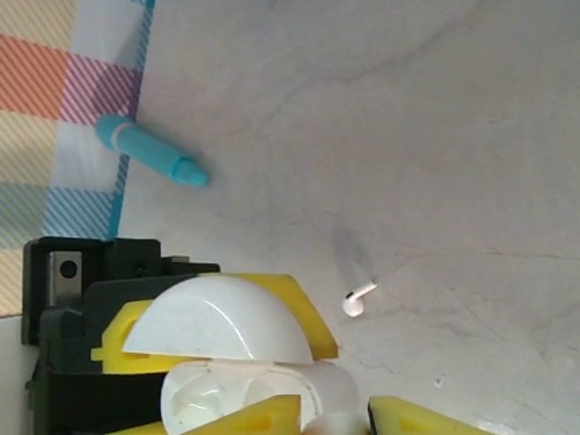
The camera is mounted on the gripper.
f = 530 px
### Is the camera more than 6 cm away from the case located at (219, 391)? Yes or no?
yes

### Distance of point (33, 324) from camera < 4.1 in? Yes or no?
no

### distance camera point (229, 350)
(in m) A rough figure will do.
0.10 m

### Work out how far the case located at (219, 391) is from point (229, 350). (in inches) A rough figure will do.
1 in

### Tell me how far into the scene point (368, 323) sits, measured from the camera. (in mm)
382 mm

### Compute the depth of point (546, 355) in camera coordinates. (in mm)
282 mm

